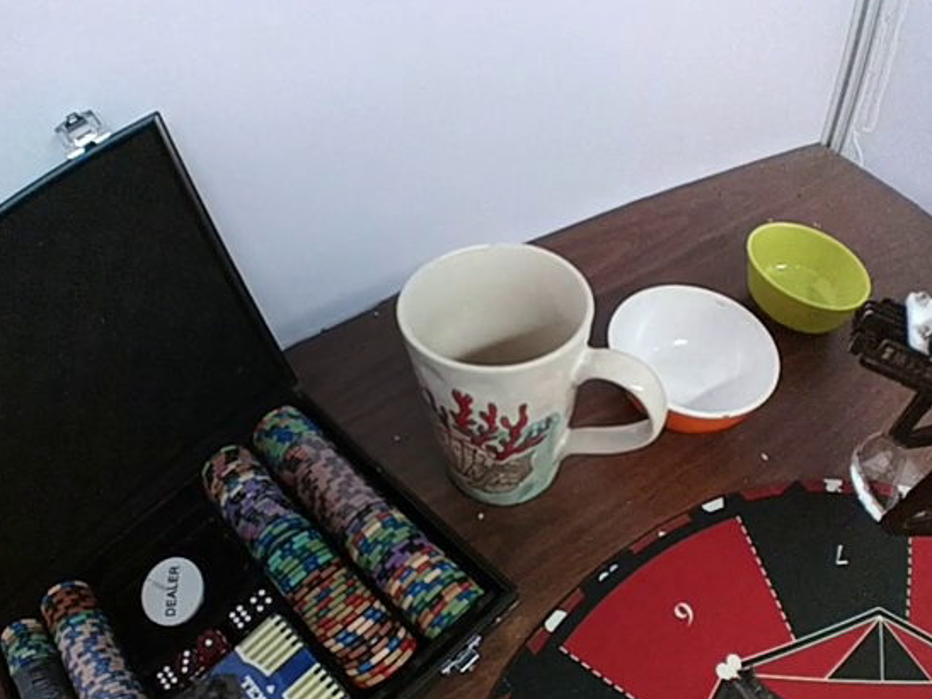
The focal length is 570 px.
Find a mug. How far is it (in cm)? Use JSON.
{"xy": [496, 316], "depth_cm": 31.9}
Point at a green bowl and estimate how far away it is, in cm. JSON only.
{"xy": [806, 278], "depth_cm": 44.7}
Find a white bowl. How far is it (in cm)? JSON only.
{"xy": [713, 353], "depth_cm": 38.4}
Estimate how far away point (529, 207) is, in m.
0.499
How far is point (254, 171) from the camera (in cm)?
35.1
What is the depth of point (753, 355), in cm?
35.9
